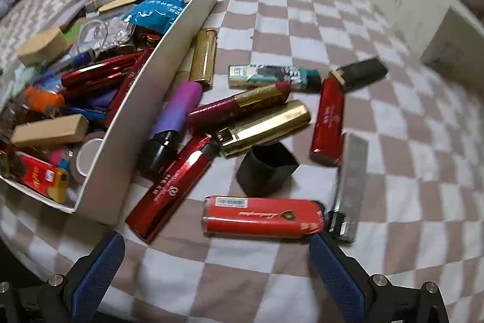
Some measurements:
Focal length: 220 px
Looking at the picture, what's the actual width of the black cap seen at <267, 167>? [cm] 4 cm
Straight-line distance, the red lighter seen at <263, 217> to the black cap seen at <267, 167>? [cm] 3 cm
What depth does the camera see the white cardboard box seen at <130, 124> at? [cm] 13 cm
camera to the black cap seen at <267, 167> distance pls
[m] 0.12 m
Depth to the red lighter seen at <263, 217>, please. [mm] 118 mm
